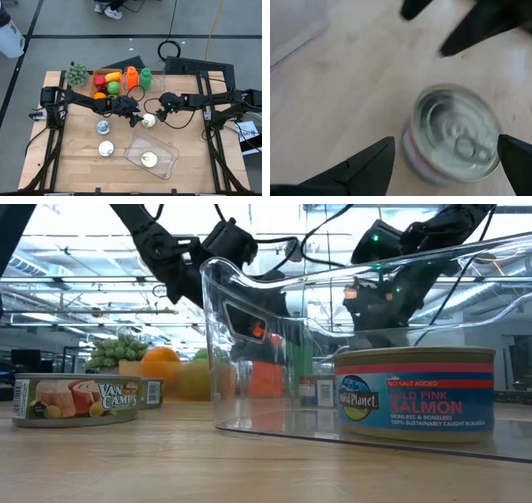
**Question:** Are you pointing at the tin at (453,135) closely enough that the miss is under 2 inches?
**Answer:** yes

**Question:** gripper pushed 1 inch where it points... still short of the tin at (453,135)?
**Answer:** yes

